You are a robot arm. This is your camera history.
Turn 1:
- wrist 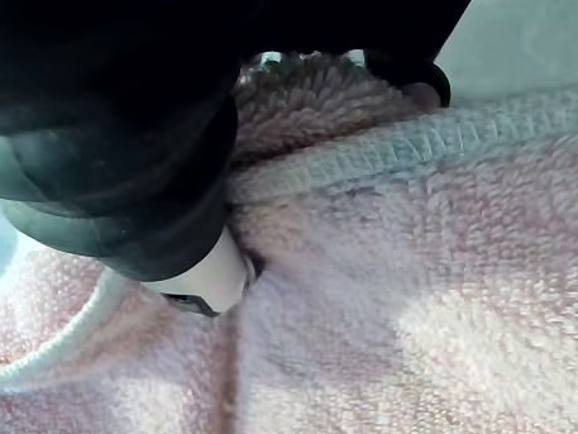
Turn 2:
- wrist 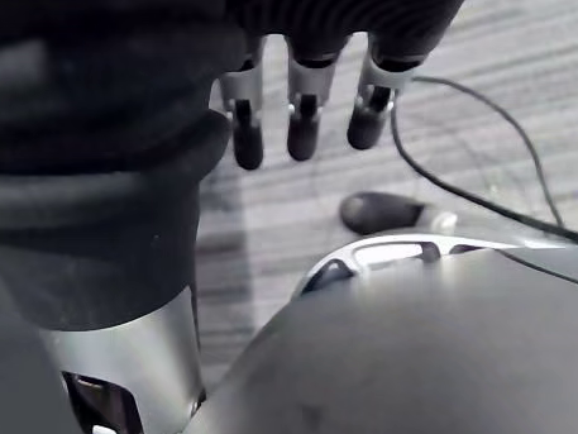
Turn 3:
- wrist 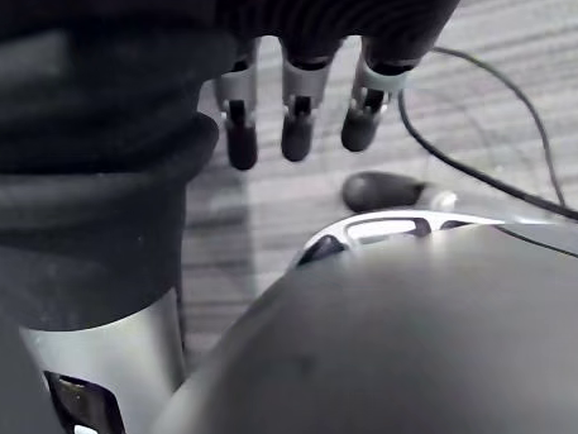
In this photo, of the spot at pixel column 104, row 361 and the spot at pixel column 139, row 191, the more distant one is the spot at pixel column 104, row 361.
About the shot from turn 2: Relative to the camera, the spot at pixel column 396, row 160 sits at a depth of 595 mm.
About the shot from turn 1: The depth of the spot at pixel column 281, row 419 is 101 mm.
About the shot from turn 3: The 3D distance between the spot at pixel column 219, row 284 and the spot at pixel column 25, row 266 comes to 668 mm.
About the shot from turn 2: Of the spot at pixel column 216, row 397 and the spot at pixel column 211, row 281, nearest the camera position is the spot at pixel column 216, row 397.
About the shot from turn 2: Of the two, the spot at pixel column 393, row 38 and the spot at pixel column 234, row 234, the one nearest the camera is the spot at pixel column 393, row 38.
